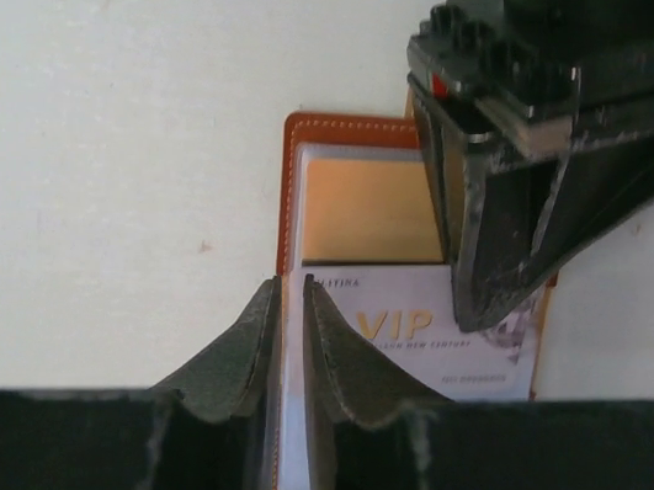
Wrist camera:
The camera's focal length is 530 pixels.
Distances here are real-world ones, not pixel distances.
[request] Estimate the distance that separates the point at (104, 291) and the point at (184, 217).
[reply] Straight line: 4.0 centimetres.
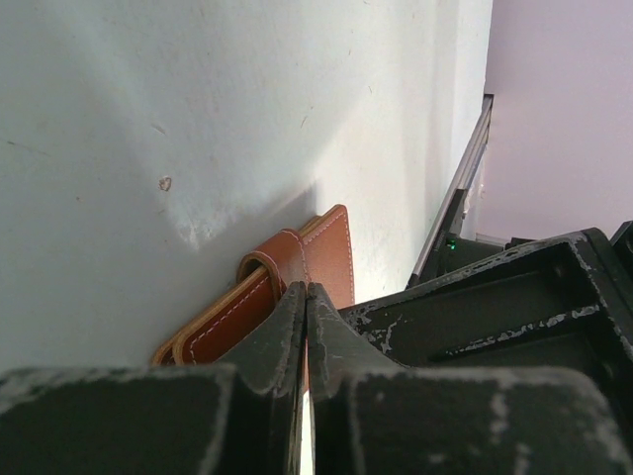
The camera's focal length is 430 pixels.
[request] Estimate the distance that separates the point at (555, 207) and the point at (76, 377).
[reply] Straight line: 80.6 centimetres.
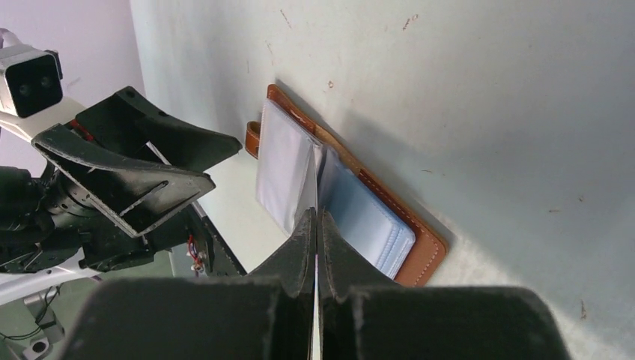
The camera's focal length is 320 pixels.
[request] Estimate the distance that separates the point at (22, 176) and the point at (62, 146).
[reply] Straight line: 9.3 centimetres.
